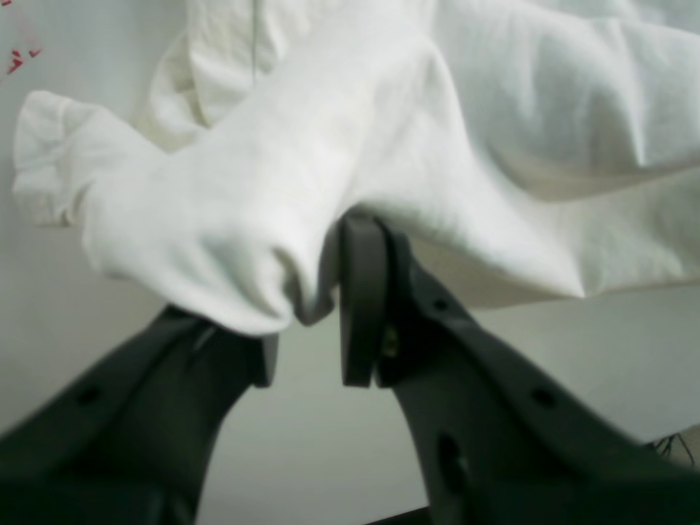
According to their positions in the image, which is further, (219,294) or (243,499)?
(243,499)

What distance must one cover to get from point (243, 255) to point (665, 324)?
23.5cm

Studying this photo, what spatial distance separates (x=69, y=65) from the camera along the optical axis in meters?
0.21

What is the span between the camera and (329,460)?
26.2 cm

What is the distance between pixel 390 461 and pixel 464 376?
212 mm

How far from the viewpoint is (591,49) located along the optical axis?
0.16 metres

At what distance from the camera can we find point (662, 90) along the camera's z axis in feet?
0.54

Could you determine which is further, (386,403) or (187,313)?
(386,403)

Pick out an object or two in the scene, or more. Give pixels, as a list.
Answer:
- t-shirt [299,181]

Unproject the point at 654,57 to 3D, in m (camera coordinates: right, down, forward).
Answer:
(0.120, -0.081, 0.164)

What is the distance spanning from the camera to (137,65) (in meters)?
0.21

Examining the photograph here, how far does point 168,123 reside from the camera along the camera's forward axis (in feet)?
0.58

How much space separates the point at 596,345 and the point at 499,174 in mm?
121

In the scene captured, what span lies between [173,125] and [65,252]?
0.445 feet

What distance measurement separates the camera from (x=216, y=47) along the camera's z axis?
0.17 meters

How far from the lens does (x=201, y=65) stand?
170mm

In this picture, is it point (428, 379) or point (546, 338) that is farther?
point (546, 338)

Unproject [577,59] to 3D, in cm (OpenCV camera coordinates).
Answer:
(8.8, -7.9, 16.0)
